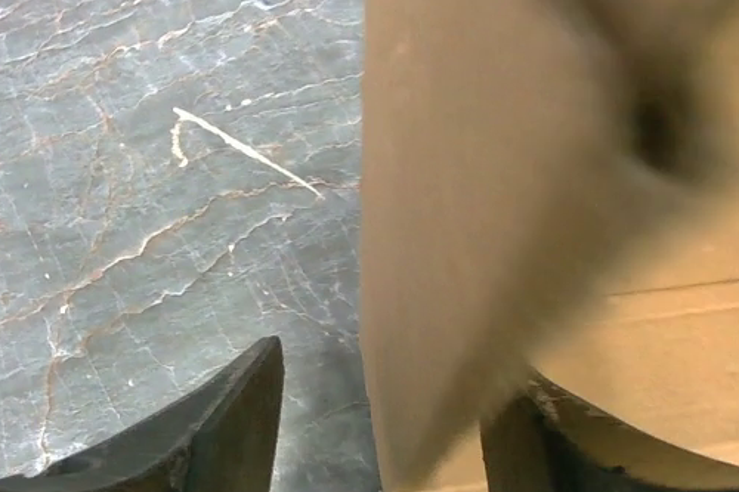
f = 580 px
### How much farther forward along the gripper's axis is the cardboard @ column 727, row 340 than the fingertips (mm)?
35 mm

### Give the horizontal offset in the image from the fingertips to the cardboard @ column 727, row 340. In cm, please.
right by 13.1 cm

